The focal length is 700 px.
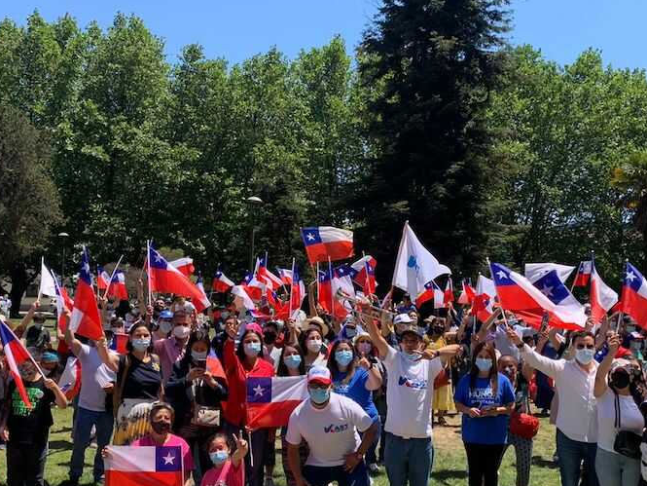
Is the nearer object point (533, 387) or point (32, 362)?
point (32, 362)

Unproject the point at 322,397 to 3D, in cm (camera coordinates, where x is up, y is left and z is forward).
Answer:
(-151, 1, 674)

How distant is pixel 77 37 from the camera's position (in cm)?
4982

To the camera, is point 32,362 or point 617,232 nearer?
point 32,362

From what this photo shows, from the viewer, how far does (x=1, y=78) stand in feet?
152

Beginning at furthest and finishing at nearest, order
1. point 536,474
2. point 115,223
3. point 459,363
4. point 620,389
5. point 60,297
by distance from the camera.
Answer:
point 115,223, point 459,363, point 60,297, point 536,474, point 620,389

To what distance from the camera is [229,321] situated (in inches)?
320

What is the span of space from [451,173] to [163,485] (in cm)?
2682

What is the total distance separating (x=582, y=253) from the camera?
45.4 metres

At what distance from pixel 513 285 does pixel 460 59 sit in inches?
1049

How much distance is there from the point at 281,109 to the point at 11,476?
4382 cm

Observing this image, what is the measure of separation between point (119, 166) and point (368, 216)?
20.3 metres

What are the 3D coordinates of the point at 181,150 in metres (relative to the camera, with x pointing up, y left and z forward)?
(5.99, 9.29, 46.14)

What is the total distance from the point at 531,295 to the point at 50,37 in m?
47.3

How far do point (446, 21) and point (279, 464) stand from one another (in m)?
26.9

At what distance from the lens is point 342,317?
14.1 metres

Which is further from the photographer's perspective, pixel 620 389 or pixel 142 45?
pixel 142 45

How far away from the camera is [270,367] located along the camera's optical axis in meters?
7.94

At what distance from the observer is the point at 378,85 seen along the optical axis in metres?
37.5

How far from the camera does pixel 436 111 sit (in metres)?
32.6

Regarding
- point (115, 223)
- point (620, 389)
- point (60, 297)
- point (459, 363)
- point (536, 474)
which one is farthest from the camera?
point (115, 223)

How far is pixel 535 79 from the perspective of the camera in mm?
46007

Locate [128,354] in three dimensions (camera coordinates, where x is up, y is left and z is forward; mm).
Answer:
(-1306, 2291, 8136)
